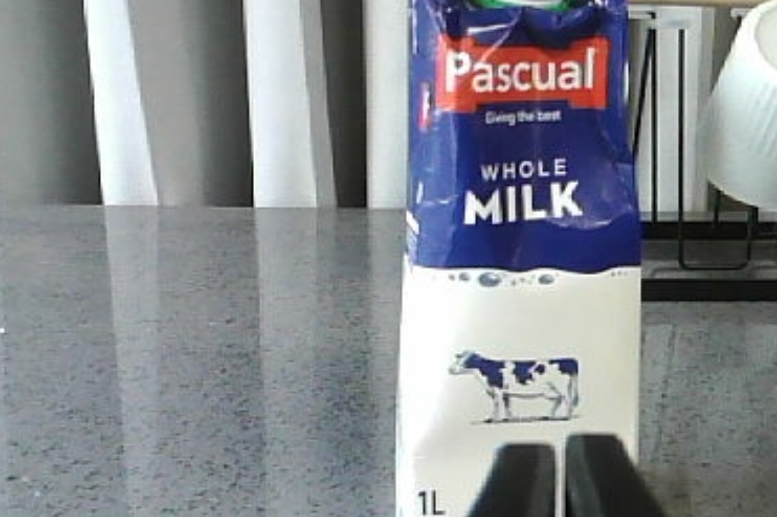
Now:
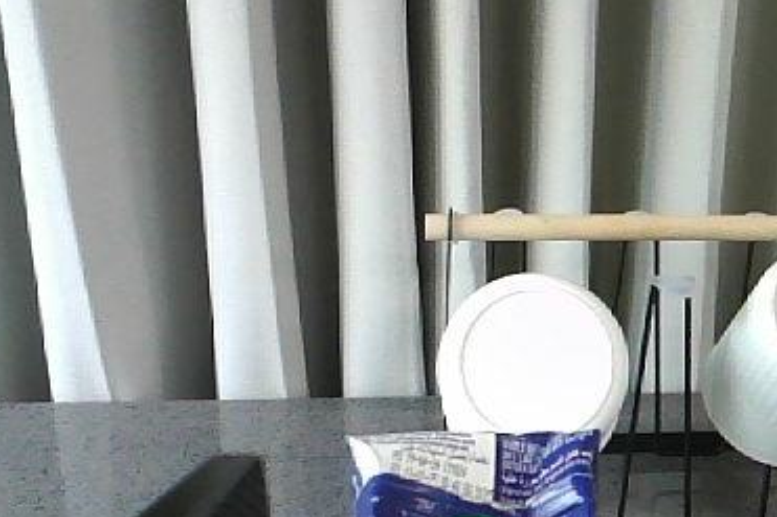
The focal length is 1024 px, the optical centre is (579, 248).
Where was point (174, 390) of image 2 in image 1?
[215, 201]
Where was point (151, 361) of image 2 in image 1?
[196, 168]
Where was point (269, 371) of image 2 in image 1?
[301, 182]
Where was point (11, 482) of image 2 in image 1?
[74, 245]
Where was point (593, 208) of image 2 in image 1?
hidden
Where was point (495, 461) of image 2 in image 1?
out of view
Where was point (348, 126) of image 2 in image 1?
out of view
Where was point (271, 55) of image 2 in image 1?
out of view
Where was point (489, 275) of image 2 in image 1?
hidden
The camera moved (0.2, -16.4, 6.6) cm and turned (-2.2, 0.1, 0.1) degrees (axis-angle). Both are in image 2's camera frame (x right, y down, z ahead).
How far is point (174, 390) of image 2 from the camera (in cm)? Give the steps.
Match in image 1: (215, 201)
Lens distortion: small
Corrected for the turn = (215, 201) rotated by (2.2, -0.1, -0.1) degrees = (212, 162)
Shift in y = 162 - 390 = -228 px
Pixels from centre = 162 - 248 = -86 px
Depth = (focal length * move down - pixels from centre * move ahead) / shift = (1024 * (-16.4) - (-86) * 6.6) / (-228) = (-16793.6 - (-567.6)) / (-228) = -16226 / (-228) = 71.2 cm
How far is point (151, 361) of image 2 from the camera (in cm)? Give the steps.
Match in image 1: (196, 168)
Lens distortion: small
Corrected for the turn = (196, 168) rotated by (2.2, -0.1, -0.1) degrees = (192, 129)
Shift in y = 129 - 361 = -232 px
Pixels from centre = 129 - 248 = -119 px
Depth = (focal length * move down - pixels from centre * move ahead) / shift = (1024 * (-16.4) - (-119) * 6.6) / (-232) = (-16793.6 - (-785.4)) / (-232) = -16008.2 / (-232) = 69.0 cm
